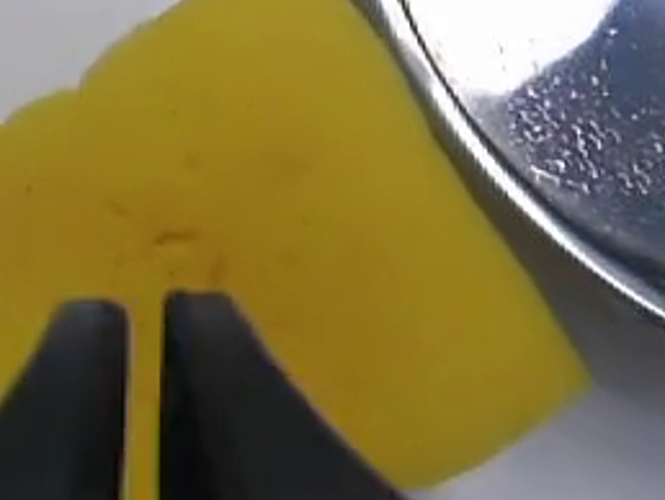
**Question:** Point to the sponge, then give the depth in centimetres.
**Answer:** (x=346, y=240), 24.1 centimeters

